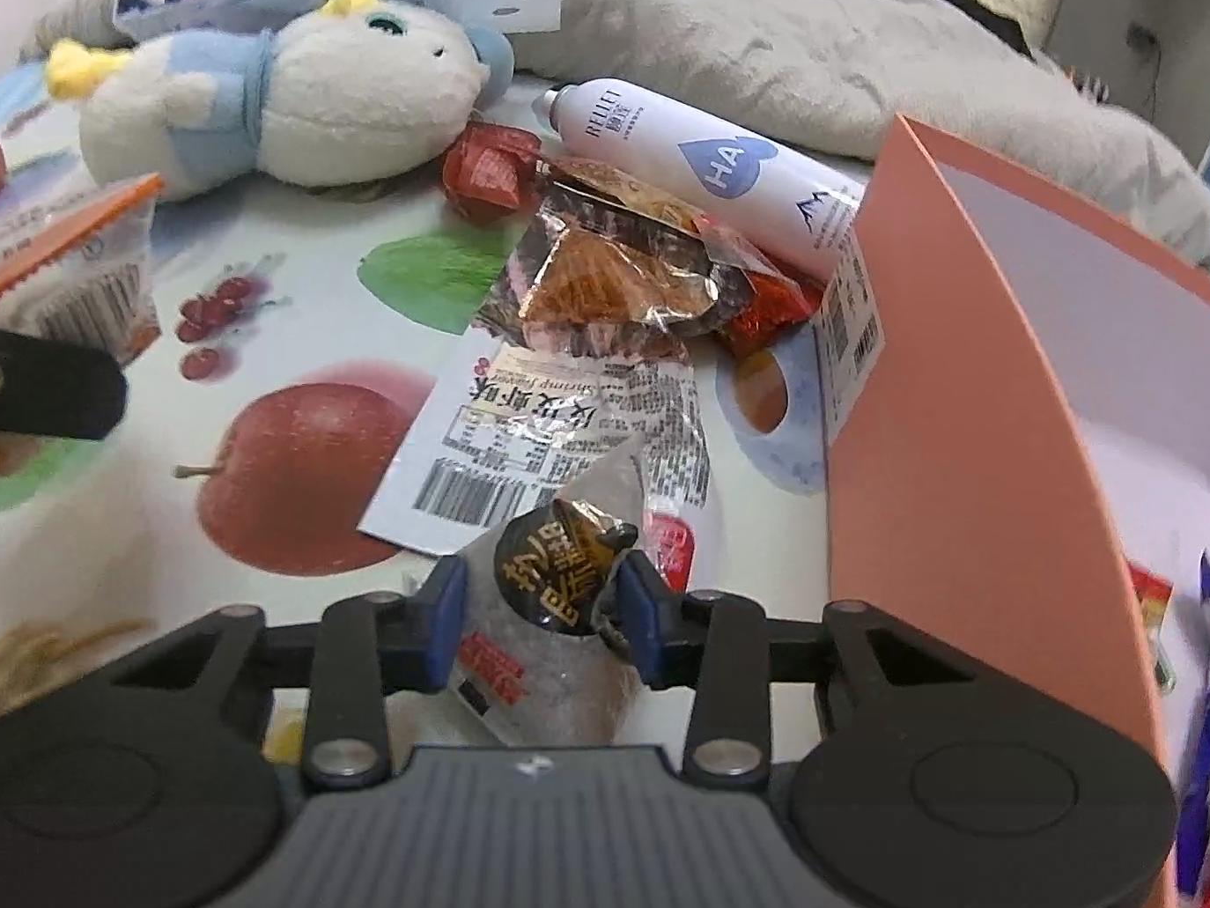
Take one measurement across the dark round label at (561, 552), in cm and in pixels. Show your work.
Physical size ≈ 3.0 cm
Opposite edges: (529, 623), (585, 502)
Size in pixels = √((585 - 529)² + (623 - 502)²) = 133 px
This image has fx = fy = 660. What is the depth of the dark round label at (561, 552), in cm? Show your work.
Depth = focal length × physical size / size in pixels = 660 × 3.0 / 133 = 14.9 cm
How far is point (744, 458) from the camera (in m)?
0.245
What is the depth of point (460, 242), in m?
0.318
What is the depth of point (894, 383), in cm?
19.1
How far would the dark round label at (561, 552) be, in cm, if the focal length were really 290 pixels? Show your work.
Depth = focal length × physical size / size in pixels = 290 × 3.0 / 133 = 6.5 cm
